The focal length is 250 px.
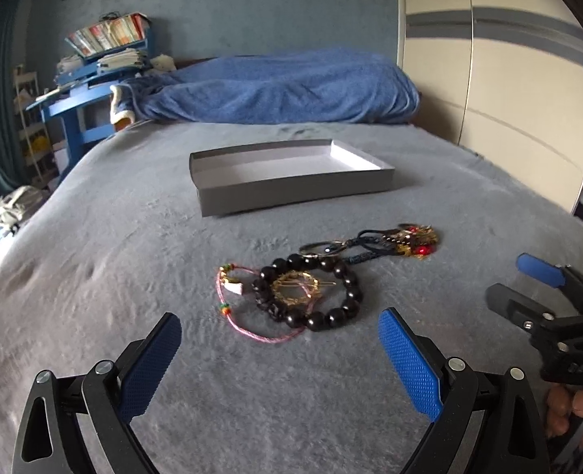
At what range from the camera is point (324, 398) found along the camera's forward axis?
0.123m

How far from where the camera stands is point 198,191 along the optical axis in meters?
0.257

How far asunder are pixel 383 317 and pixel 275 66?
1256mm

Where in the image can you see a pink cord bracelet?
(236,313)

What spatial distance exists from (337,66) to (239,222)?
1.085 metres

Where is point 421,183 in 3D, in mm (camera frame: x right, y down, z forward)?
(241, -99, 413)

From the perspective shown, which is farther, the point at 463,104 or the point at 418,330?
the point at 463,104

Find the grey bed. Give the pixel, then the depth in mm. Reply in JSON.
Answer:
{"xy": [199, 402], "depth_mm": 115}

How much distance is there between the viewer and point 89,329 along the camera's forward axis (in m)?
0.142

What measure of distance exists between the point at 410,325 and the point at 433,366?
112mm

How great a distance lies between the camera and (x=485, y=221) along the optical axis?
12.44 inches

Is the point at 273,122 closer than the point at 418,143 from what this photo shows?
No

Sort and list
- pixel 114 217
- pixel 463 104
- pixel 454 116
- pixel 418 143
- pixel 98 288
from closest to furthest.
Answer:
pixel 98 288, pixel 114 217, pixel 418 143, pixel 463 104, pixel 454 116

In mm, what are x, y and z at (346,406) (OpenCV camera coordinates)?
(33, 97, 118)

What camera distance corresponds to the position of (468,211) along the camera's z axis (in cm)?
33.8

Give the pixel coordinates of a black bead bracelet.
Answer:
[313,293]

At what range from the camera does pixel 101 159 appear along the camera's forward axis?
473 millimetres

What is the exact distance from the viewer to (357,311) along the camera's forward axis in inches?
6.86

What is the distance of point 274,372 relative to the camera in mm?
138

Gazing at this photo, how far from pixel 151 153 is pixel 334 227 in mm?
508

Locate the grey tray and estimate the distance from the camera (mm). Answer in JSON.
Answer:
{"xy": [296, 191], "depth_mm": 306}
